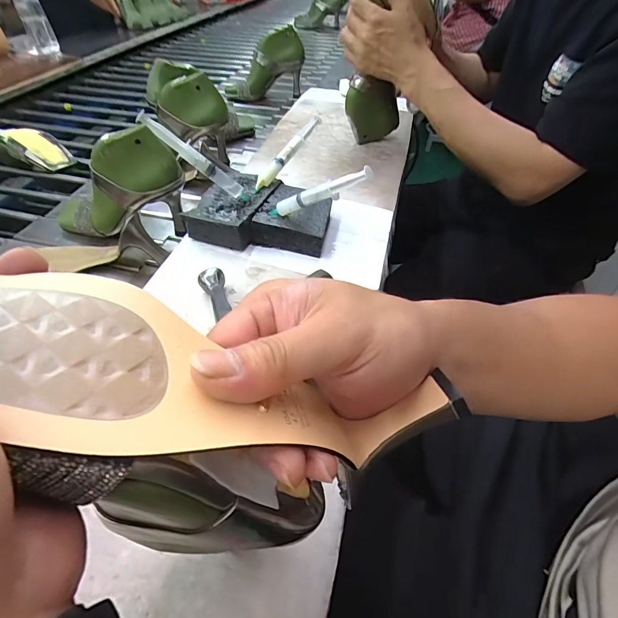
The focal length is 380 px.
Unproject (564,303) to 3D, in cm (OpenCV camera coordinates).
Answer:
(19.8, -0.4, 29.7)

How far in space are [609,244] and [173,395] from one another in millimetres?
880

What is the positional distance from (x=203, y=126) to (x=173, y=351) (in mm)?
650

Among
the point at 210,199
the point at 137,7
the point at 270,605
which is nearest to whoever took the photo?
the point at 270,605

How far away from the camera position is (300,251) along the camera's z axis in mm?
457

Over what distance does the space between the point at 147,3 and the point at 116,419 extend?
6.181 ft

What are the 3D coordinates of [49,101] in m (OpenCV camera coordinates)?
(-0.664, -0.532, 0.980)

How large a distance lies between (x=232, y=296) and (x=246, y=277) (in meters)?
0.030

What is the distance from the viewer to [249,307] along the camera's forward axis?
0.591 feet

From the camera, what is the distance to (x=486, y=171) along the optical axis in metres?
0.553

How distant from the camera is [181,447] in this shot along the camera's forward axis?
0.412ft

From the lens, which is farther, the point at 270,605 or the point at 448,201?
the point at 448,201

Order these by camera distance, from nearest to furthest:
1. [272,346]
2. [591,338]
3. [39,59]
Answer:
[272,346] → [591,338] → [39,59]

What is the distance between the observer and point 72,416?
0.118m

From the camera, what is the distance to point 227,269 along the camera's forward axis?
44.2 centimetres

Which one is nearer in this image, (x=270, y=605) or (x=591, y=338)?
(x=270, y=605)

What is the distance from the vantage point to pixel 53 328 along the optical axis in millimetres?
136

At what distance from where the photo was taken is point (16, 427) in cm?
11.0

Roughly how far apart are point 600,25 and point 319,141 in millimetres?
421

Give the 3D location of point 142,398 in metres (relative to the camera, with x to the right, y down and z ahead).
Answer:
(-0.057, 0.031, 0.132)

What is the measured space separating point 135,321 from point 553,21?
0.792 m

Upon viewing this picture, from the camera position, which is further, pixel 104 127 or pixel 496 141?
pixel 104 127

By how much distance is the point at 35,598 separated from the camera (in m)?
0.100
